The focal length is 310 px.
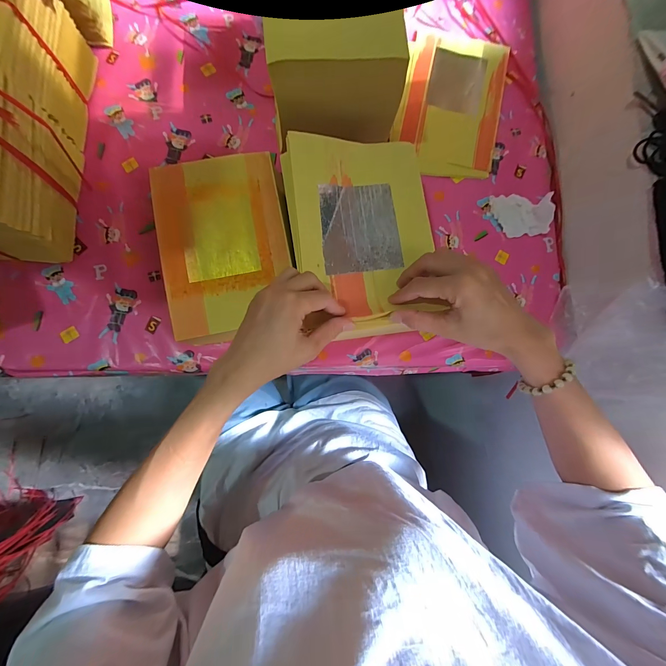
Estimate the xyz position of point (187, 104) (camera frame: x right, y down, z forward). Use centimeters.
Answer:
(-22.4, -35.2, 47.2)

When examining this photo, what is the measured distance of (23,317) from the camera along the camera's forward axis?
41.0 cm

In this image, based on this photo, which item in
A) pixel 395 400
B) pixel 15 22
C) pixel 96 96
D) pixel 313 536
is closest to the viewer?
pixel 313 536

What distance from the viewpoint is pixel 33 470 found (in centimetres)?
105.0

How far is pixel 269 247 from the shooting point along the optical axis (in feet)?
1.30

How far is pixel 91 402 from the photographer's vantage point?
1.08m

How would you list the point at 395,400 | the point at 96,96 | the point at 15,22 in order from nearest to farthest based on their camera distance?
the point at 15,22 → the point at 96,96 → the point at 395,400

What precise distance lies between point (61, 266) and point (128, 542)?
0.37 metres

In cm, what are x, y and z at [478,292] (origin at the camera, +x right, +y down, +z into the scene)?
(13.4, -3.7, 28.3)

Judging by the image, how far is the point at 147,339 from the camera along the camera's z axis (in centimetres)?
42.1

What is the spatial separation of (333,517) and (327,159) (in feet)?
1.25

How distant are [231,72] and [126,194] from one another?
0.26m

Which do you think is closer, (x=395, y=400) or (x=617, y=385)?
(x=617, y=385)

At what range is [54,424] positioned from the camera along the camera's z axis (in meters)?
1.05

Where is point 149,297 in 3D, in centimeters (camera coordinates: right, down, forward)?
(-25.9, -5.0, 43.2)

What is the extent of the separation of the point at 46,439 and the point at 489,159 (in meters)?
1.49

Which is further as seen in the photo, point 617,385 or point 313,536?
point 617,385

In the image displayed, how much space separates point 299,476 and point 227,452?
15.7cm

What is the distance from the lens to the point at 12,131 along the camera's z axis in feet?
1.08

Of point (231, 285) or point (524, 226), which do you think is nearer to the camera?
point (231, 285)

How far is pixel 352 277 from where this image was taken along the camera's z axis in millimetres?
356

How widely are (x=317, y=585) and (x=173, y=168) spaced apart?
0.47m

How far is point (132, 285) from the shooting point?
43.1 cm
